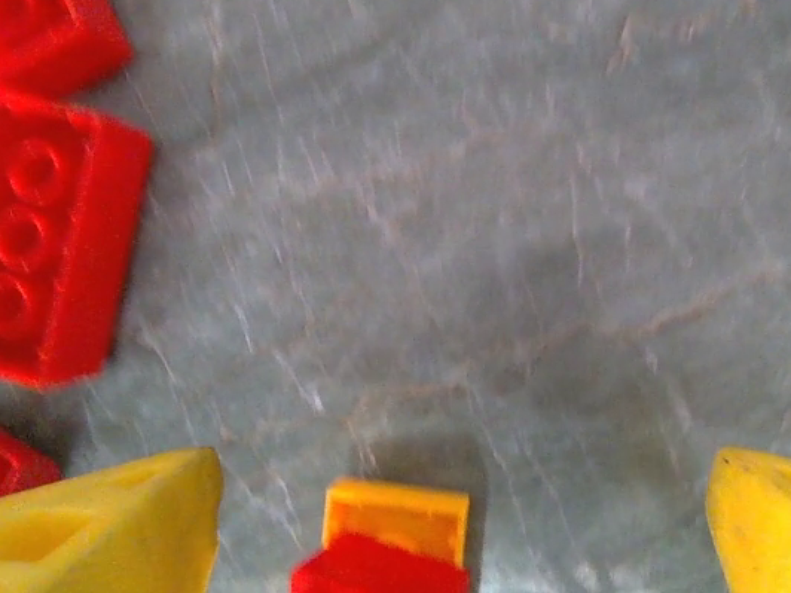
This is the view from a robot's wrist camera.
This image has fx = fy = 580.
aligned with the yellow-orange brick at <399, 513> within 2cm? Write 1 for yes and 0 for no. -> 0
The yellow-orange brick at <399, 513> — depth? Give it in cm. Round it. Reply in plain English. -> Approximately 13cm.
